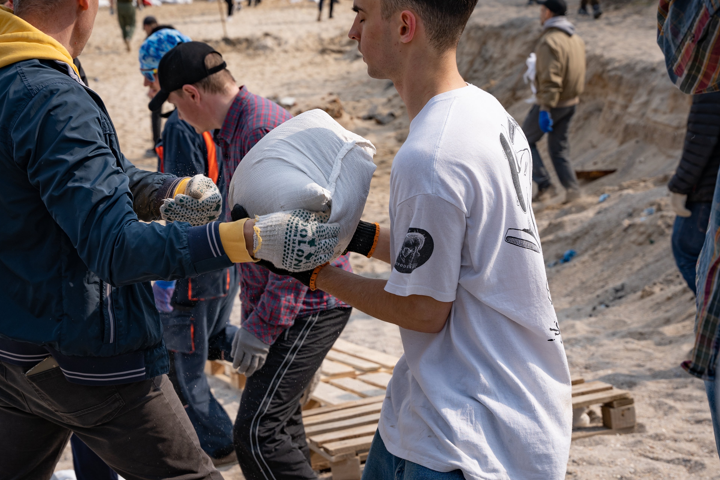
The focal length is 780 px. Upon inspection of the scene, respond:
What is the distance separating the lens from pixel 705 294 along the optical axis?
5.67 ft

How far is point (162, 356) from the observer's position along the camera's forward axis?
2217 millimetres

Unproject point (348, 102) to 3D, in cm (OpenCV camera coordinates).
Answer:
(-20, -242, 1361)

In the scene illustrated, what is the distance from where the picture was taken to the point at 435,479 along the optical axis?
5.72 ft

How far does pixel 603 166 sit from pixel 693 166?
17.0ft

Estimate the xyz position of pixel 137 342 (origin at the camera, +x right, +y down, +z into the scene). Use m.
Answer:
(-0.61, 0.28, 2.12)

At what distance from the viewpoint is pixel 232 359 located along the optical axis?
2.93m

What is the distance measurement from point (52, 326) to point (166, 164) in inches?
77.5

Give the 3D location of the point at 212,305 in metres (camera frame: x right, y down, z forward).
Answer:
(-0.76, 0.34, 3.99)

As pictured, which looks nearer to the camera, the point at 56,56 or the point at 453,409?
the point at 453,409

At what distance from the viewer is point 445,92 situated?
1.93m

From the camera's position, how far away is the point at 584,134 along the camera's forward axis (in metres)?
9.87

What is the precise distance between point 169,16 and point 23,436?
67.9ft

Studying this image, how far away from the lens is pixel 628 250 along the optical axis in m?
6.78

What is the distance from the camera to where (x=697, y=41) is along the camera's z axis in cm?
163

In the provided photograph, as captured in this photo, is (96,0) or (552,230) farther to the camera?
(552,230)

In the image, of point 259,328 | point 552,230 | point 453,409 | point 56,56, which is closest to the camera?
point 453,409

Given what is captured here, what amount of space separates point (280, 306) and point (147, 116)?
35.1 ft

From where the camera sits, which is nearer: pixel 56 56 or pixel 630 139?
pixel 56 56

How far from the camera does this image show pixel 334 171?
209cm

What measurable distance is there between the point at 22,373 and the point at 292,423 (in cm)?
124

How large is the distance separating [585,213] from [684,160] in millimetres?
3842

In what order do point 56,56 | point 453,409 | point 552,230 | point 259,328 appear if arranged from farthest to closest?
1. point 552,230
2. point 259,328
3. point 56,56
4. point 453,409
